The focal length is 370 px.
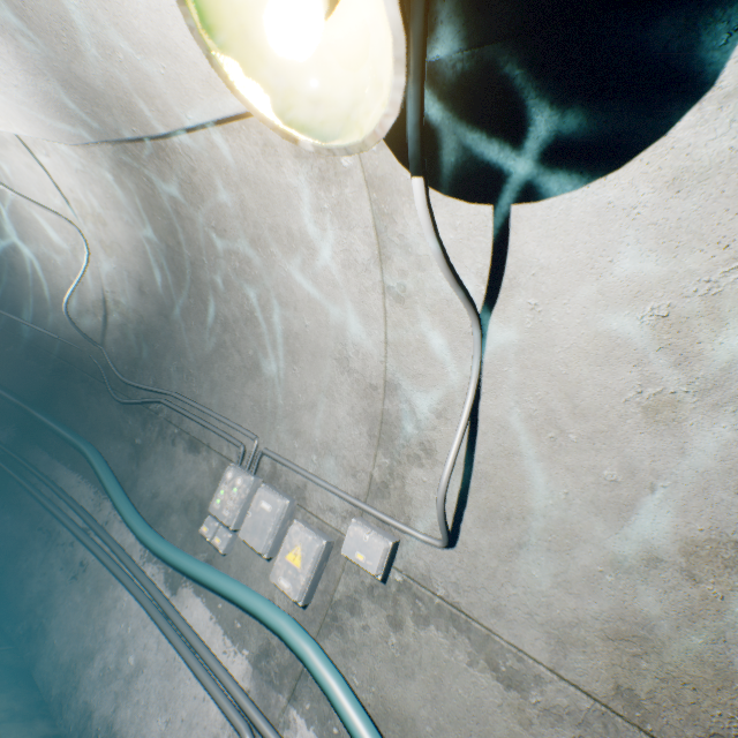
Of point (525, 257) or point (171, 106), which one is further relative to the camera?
point (171, 106)

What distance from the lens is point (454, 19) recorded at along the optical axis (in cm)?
97

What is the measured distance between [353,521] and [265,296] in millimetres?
1633

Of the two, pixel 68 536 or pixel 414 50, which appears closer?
pixel 414 50

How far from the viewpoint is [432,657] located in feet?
6.28

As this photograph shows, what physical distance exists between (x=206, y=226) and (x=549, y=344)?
2402 mm

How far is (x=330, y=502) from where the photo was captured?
248 cm

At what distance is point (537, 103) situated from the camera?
1.11m

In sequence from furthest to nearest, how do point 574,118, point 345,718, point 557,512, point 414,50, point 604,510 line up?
point 345,718, point 557,512, point 604,510, point 574,118, point 414,50

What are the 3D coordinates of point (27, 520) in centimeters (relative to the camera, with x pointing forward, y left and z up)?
(371, 344, -153)

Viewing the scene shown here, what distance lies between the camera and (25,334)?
14.6ft

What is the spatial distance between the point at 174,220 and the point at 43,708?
153 inches

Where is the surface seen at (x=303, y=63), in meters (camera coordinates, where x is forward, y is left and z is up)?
(0.83, 0.15, 0.69)

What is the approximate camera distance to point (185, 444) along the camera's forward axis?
3.41m

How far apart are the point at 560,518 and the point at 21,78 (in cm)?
384

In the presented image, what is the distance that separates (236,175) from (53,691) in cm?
412

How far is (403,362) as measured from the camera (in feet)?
6.78

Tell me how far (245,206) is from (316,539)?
6.95 ft

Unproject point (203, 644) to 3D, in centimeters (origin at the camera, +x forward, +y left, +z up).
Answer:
(248, 111, -185)

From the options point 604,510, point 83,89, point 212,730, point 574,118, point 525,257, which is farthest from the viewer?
point 212,730

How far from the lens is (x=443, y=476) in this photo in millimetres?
1735

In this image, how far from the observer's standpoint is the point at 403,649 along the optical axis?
2.00m

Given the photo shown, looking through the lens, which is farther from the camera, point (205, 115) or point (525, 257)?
point (205, 115)
